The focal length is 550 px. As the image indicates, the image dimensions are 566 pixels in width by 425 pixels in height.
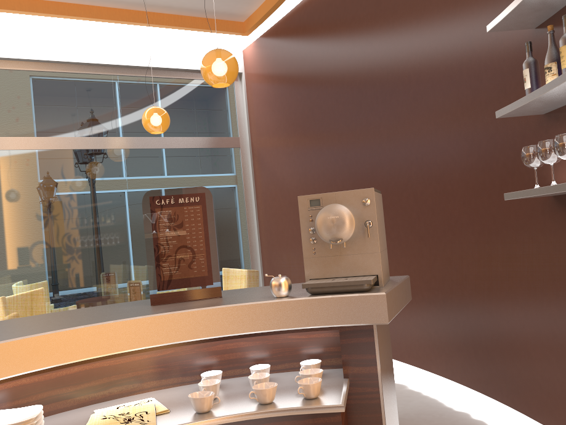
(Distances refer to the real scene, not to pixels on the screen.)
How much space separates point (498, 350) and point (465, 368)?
0.47 metres

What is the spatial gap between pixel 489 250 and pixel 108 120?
4.75 meters

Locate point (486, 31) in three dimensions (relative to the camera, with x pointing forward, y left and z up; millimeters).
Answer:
(3339, -1229, 1095)

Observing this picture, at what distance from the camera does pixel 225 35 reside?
6.97 meters

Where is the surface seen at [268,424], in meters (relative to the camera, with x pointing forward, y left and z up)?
(1.55, 0.04, -0.61)

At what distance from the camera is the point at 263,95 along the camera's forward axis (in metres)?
6.93

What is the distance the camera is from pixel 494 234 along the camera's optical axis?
11.2ft

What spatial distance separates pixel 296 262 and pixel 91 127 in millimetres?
2900

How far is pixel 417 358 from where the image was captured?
14.8ft

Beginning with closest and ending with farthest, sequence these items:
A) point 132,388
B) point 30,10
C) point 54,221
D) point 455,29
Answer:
1. point 132,388
2. point 455,29
3. point 30,10
4. point 54,221

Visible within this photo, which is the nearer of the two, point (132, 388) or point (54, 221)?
point (132, 388)

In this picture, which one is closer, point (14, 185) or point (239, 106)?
point (14, 185)

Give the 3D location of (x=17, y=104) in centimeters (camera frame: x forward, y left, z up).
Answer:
(606, 296, 120)

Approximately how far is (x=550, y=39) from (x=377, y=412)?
6.02 ft

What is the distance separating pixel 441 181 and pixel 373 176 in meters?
1.01

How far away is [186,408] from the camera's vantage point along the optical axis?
5.34 feet

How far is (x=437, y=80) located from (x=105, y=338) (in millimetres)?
3148

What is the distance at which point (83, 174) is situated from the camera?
6341 mm

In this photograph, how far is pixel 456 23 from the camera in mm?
3667

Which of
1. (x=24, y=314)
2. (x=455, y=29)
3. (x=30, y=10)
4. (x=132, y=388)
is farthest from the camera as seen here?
(x=30, y=10)

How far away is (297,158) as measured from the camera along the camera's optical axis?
6.29 metres

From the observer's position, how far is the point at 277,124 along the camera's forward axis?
666 centimetres

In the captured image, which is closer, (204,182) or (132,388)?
(132,388)
